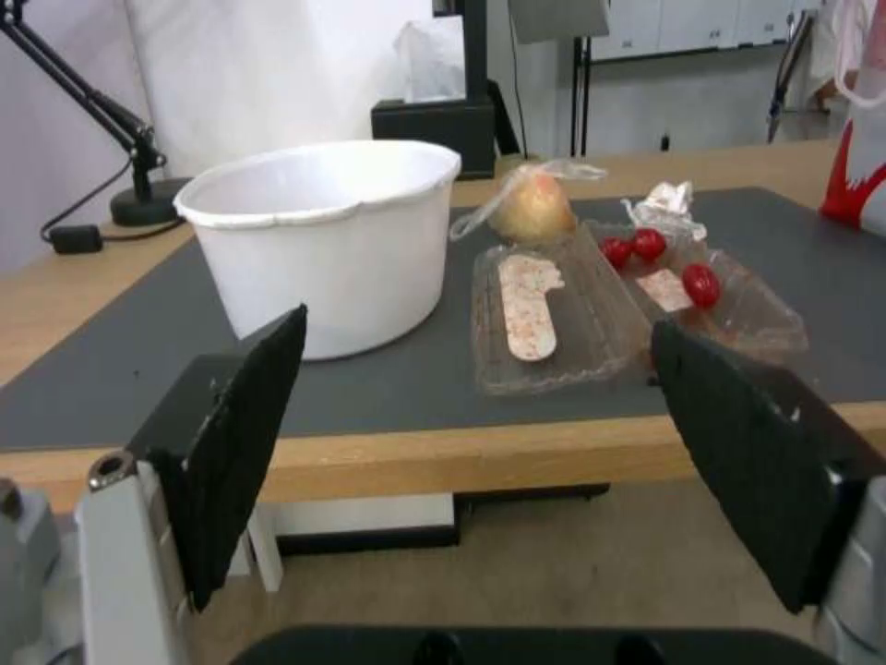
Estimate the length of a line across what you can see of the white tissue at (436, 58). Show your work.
True span ≈ 10.3 cm
Edge pixels: (401, 61), (463, 56)
Span in the image = √((463 − 401)² + (61 − 56)²) = 62 px
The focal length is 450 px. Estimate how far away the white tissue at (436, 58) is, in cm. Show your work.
Distance = focal length × true span ÷ span in the image = 450 × 10.3 ÷ 62 = 74.8 cm
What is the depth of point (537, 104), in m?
3.055
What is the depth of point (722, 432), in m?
0.096
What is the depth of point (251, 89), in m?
0.837
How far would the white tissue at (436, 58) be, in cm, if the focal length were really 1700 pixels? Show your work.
Distance = focal length × true span ÷ span in the image = 1700 × 10.3 ÷ 62 = 282.4 cm
